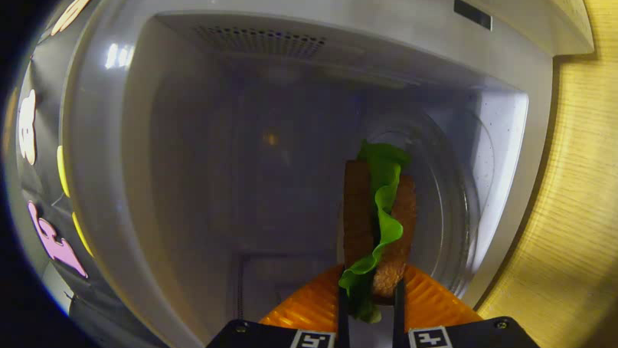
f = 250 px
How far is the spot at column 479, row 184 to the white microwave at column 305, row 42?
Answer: Approximately 125 millimeters.
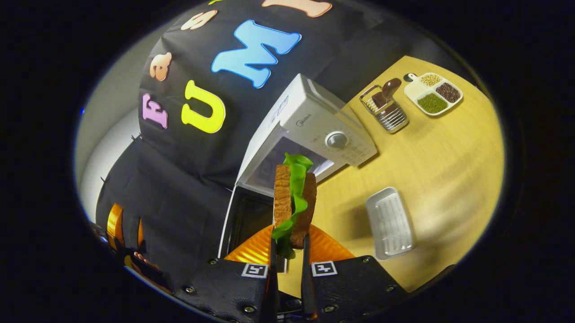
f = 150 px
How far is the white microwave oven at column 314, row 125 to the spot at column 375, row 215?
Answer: Approximately 244 millimeters.
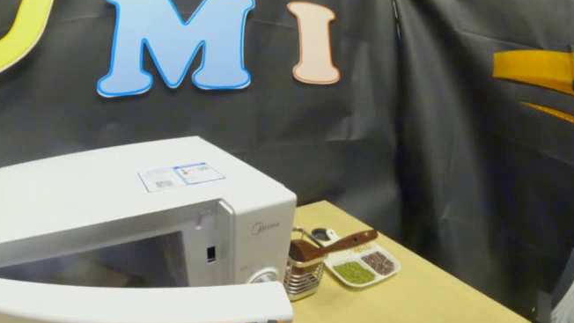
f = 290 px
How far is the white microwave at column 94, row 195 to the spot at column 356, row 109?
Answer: Approximately 840 millimeters.
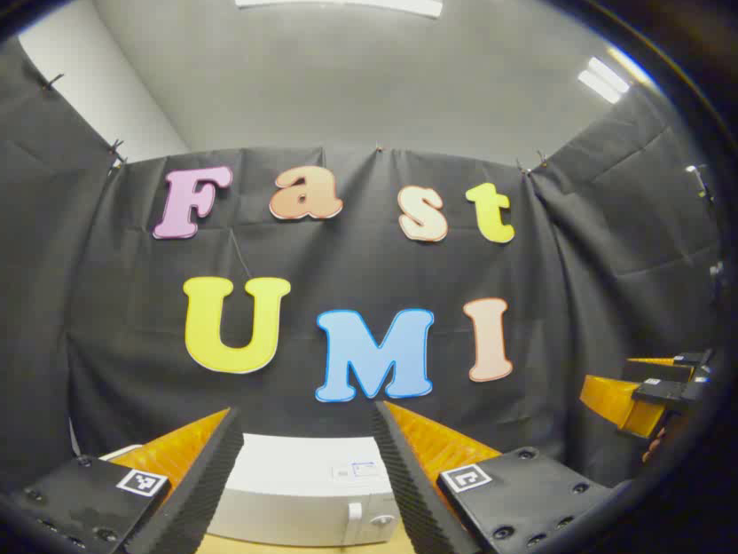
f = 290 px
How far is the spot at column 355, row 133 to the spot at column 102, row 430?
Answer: Approximately 2881 millimeters.
